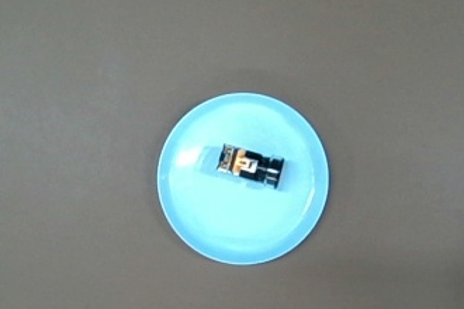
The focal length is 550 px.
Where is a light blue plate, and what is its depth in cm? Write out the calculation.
Location: (241, 222)
Edge pixels: (158, 179), (328, 179)
Size in the image = 328 - 158 = 170 px
True size ≈ 18.5 cm
Depth = focal length · true size / size in the image = 550 · 18.5 / 170 = 59.9 cm
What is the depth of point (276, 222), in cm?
60.5
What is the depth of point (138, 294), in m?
0.613
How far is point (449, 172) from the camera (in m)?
0.611
